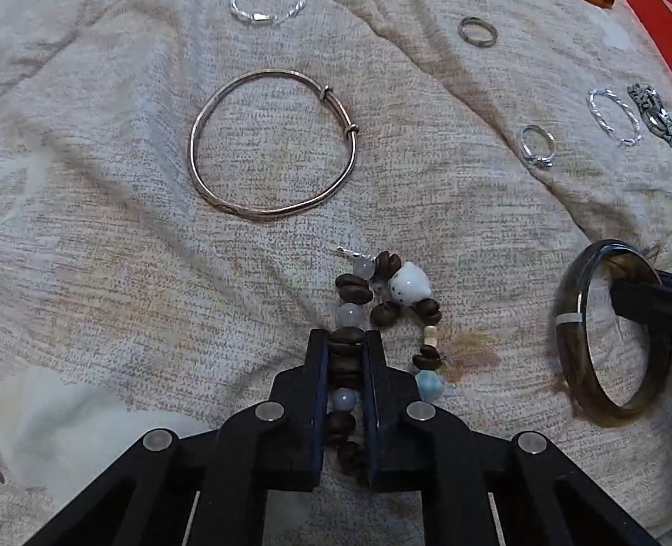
Prompt: Camera distance of the surface at (455, 287)?
a) 0.077 m b) 0.117 m
Response: b) 0.117 m

Prompt: The surface at (133, 511) is how far from the surface at (266, 113)?
a) 0.297 m b) 0.137 m
Response: b) 0.137 m

Prompt: What depth would a depth sensor at the camera report for the surface at (266, 113)?
a) 0.094 m b) 0.066 m c) 0.133 m
Response: c) 0.133 m

